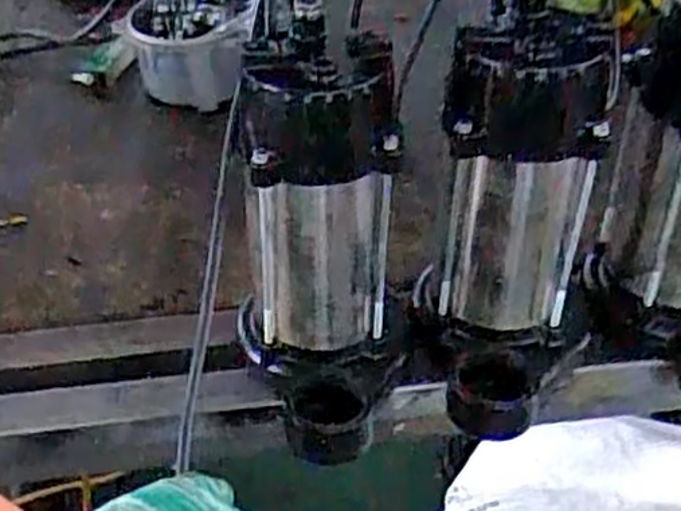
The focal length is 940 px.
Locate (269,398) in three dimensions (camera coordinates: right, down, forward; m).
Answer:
(-0.049, 0.098, 0.640)

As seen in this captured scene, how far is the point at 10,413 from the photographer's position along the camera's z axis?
0.63m

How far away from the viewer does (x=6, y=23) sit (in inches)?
43.70

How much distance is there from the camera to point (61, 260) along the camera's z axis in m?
0.77

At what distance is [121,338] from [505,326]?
0.912 ft

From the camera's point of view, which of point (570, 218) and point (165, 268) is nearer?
point (570, 218)

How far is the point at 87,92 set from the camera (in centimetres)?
103.2

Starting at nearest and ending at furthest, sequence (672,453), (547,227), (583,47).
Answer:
(583,47) → (547,227) → (672,453)

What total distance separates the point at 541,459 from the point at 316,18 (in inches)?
36.17

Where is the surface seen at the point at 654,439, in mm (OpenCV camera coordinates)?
(388, 229, 1231)

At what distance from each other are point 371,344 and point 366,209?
121 millimetres

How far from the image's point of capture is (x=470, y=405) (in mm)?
641

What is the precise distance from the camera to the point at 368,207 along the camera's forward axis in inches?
21.95

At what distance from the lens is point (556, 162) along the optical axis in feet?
1.86

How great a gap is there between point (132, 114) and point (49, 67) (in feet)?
0.43

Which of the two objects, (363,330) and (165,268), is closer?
(363,330)

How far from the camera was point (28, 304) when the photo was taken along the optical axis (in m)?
0.72

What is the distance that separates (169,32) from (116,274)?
1.109ft

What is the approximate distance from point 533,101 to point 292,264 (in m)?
0.17

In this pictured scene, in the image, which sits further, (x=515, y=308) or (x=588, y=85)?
(x=515, y=308)

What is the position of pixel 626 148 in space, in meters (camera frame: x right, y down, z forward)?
(0.191, -0.072, 0.665)

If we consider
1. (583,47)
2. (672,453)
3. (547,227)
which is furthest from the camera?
(672,453)

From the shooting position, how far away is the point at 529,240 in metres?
0.61
